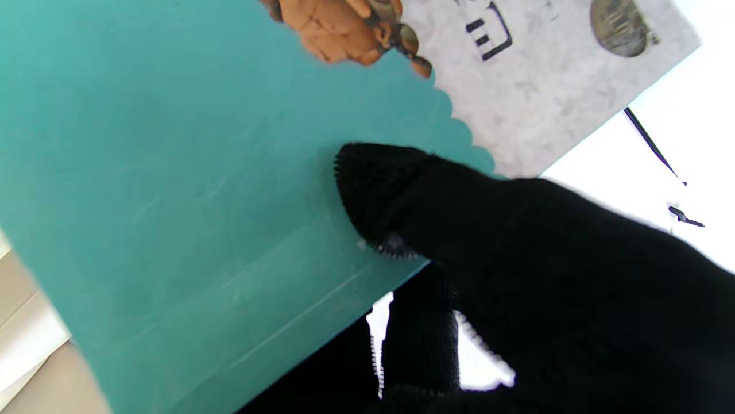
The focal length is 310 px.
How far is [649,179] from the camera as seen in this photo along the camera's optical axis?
957 mm

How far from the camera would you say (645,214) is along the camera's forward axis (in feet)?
2.936

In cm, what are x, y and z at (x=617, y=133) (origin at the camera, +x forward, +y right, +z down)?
(94.2, 79.9, -22.2)

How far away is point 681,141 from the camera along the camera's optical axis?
97.4 centimetres

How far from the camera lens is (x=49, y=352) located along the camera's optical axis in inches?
15.05

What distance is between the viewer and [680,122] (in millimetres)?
953

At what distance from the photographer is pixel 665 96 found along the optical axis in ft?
3.055

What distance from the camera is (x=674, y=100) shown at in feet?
3.053

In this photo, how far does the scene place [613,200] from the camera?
0.844 metres

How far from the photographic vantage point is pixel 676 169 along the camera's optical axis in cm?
101.1
